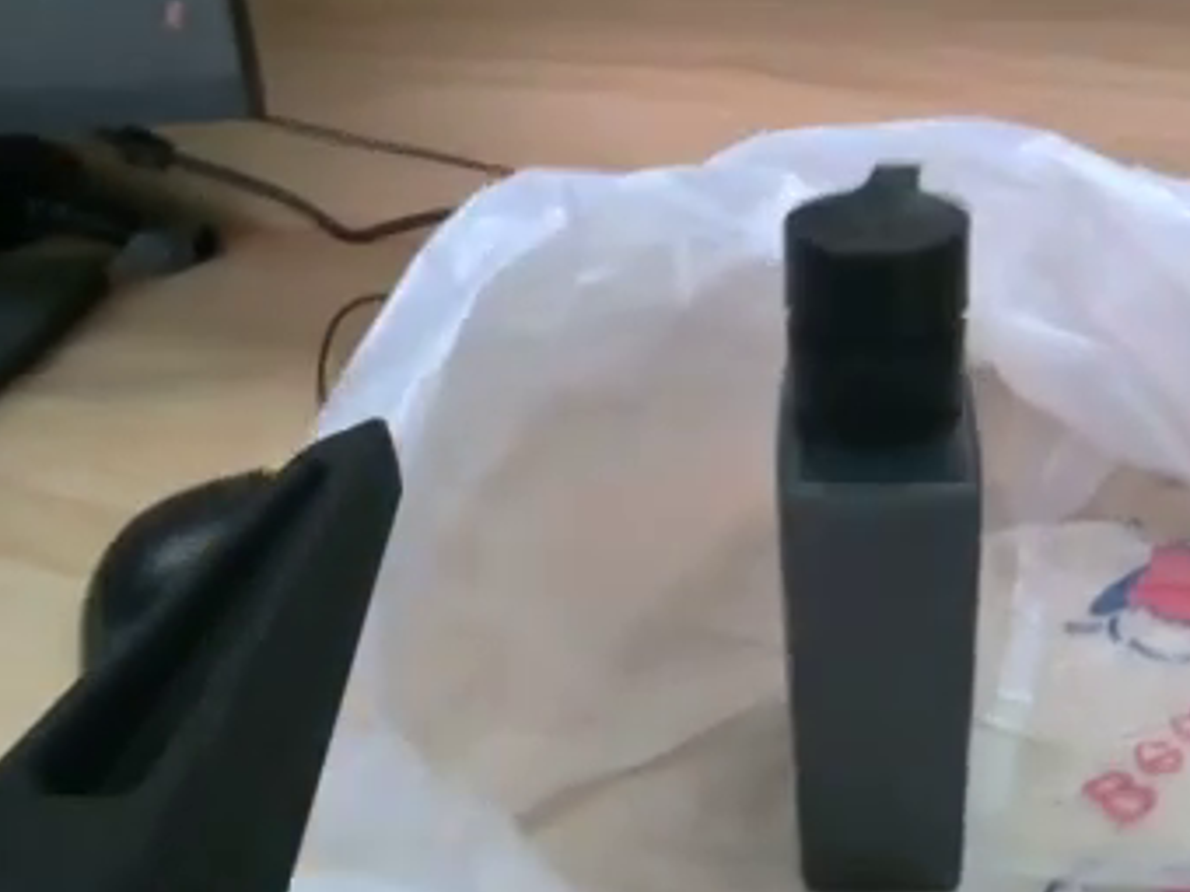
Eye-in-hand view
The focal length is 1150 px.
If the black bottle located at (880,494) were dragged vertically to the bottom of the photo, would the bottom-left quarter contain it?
no
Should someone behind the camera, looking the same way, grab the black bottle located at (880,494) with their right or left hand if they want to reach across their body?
left
